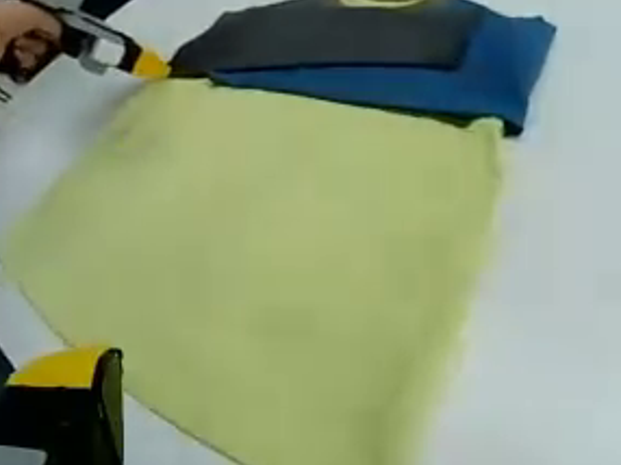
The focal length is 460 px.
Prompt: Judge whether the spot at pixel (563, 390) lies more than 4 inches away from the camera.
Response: Yes

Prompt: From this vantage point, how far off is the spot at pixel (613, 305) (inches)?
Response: 7 inches

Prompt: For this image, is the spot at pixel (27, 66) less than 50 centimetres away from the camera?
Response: Yes

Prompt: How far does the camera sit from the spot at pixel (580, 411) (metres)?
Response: 0.16 metres

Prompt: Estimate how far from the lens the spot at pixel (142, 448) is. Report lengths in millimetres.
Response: 208 millimetres

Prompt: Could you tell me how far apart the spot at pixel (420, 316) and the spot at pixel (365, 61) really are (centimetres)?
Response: 23 centimetres

